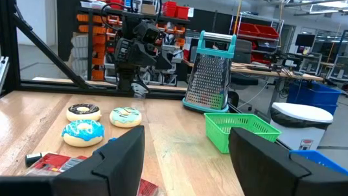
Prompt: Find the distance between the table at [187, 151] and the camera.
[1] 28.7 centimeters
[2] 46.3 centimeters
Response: 2

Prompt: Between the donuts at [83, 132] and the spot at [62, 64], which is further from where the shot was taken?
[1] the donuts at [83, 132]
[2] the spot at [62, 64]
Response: 2

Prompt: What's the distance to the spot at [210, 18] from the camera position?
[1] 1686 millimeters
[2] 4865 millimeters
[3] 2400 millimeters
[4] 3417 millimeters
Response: 2

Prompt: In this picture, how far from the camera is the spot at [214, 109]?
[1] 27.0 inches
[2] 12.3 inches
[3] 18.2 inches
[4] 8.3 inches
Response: 1

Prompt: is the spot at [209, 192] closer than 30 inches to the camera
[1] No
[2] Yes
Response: 2

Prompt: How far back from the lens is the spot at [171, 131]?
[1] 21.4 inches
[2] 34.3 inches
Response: 1

